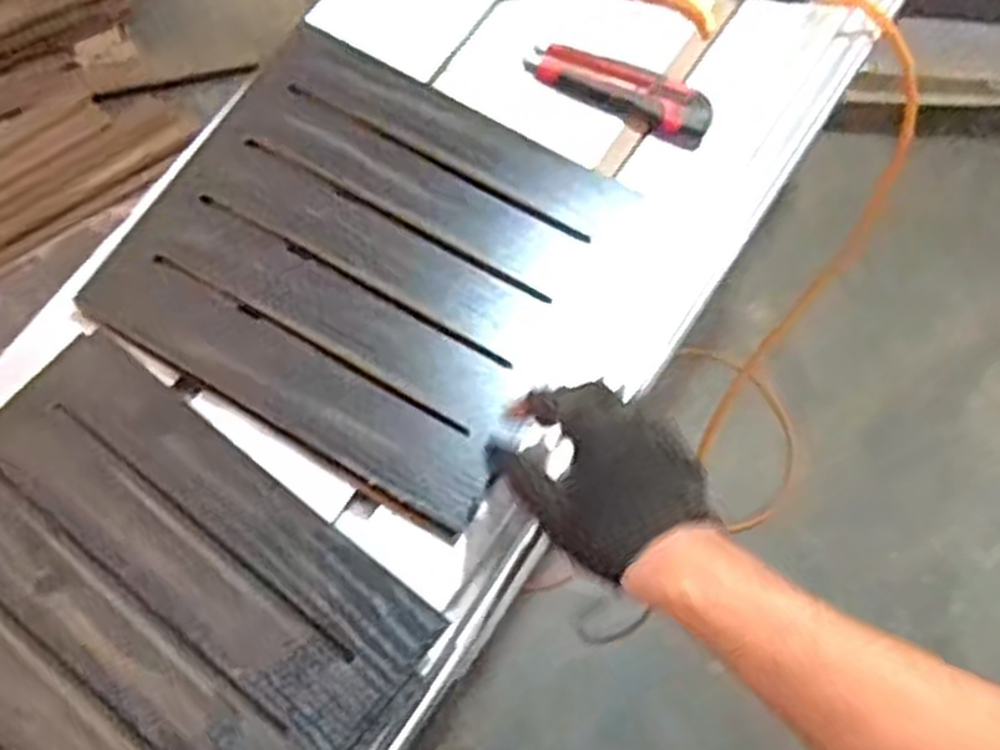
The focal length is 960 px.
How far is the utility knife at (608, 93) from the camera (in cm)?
74.1
